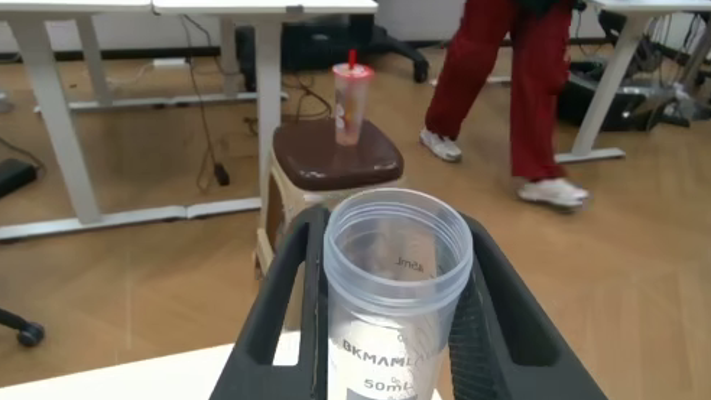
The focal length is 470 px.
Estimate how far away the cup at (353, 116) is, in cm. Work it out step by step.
Physical size ~ 18.2 cm
Endpoints: (353, 65), (353, 145)
Apparent size = 145 - 65 = 80 px
Distance = focal length * physical size / apparent size = 470 * 18.2 / 80 = 106.9 cm
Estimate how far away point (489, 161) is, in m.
2.08
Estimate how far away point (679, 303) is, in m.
1.49
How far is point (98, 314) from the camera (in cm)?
126.9
